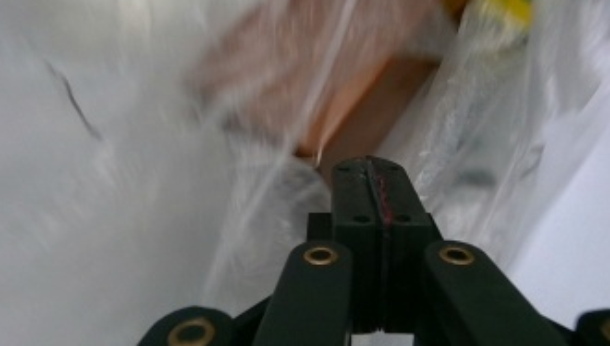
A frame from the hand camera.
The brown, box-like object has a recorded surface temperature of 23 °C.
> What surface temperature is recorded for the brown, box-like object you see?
Its recorded surface temperature is 23 °C.
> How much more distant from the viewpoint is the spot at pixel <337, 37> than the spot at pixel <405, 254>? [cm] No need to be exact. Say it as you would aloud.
ten centimetres
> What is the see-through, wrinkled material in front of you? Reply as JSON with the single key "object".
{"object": "clear plastic wrapping"}
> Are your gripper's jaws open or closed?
The gripper's jaws are closed.
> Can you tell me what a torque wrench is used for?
A torque wrench is used to tighten a bolt or nut to a specific torque.
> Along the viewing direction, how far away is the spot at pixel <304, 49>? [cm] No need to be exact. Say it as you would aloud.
eighteen centimetres
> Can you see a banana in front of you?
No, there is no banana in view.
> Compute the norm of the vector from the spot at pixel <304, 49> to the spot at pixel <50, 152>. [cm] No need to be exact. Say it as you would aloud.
eleven centimetres
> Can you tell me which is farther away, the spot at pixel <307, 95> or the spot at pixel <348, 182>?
the spot at pixel <307, 95>
